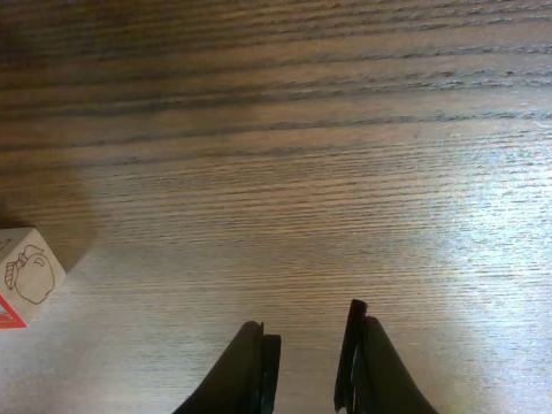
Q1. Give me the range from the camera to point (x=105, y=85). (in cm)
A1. It's about 12.4 cm away.

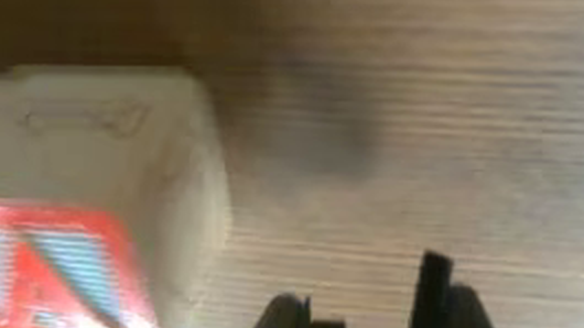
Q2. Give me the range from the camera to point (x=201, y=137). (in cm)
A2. It's about 11.0 cm away.

